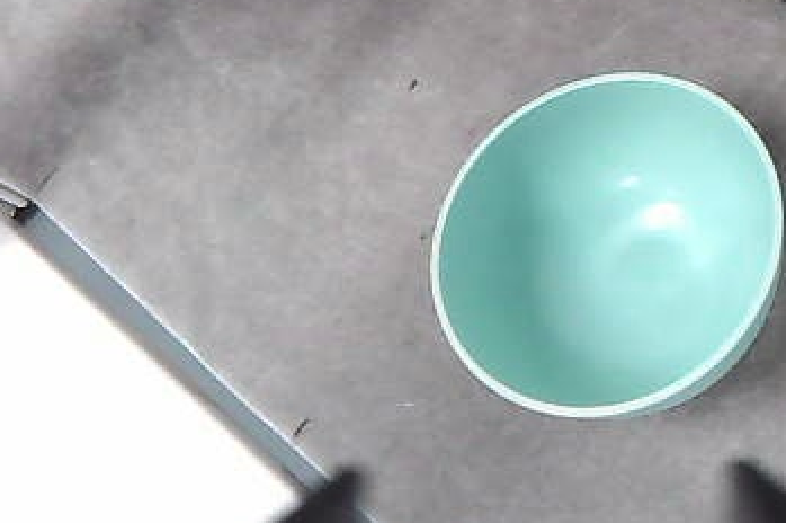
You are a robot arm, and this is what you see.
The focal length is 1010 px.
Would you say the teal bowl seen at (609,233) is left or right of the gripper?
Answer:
right
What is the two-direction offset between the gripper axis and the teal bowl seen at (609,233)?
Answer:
right: 0.025 m and down: 0.057 m
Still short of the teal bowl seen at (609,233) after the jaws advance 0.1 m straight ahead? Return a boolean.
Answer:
true
